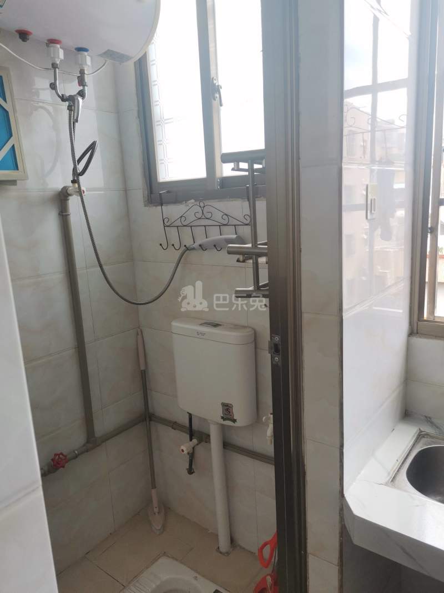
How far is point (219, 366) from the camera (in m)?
1.649
